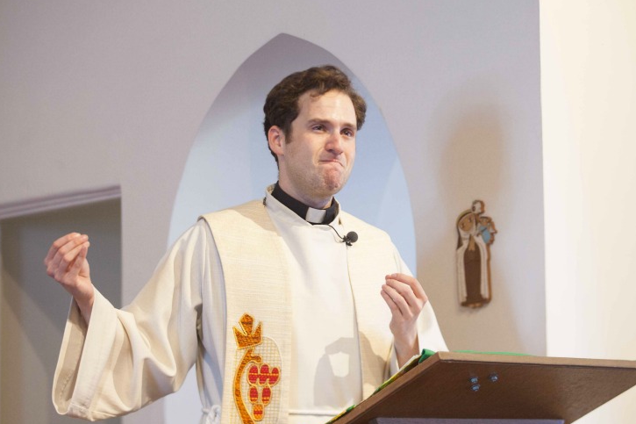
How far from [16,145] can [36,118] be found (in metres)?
0.29

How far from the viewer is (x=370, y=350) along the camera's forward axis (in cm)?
700

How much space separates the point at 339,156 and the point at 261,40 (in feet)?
13.0

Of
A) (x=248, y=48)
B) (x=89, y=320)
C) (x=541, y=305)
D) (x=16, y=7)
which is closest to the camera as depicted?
(x=89, y=320)

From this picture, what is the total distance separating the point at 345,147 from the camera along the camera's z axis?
7095 millimetres

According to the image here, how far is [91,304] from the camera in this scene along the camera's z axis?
6.14 meters

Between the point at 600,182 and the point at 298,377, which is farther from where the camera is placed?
the point at 600,182

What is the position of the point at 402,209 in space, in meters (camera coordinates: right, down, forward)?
(0.53, -0.02, 12.29)

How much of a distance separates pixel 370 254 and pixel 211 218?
698mm

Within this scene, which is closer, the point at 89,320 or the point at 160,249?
the point at 89,320

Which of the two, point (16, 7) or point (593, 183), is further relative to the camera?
point (16, 7)

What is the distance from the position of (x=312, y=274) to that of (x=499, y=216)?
65.6 inches

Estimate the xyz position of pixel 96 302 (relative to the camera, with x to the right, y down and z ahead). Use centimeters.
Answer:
(-70, 29, 613)

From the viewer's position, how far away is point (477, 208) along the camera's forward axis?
8744 millimetres

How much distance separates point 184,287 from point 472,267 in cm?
216

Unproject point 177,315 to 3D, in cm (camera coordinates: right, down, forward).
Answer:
(-49, 36, 682)

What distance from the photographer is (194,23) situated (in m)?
11.5

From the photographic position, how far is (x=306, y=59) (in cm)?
1107

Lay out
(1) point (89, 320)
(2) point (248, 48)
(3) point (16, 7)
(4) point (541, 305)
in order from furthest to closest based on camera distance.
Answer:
(3) point (16, 7), (2) point (248, 48), (4) point (541, 305), (1) point (89, 320)

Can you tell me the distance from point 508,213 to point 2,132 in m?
5.54

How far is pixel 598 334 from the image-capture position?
8.87 metres

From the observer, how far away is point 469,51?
897cm

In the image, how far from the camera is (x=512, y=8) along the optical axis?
872 centimetres
